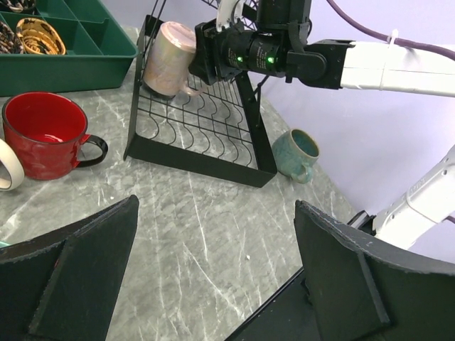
**Along the approach direction, how far is the beige-pink cup located at <173, 50> past the fingertips in millimeters? Format: JSON**
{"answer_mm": 402}

**Is the gripper to the left of the beige-pink cup located at <173, 50> in the image? Format: JSON**
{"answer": false}

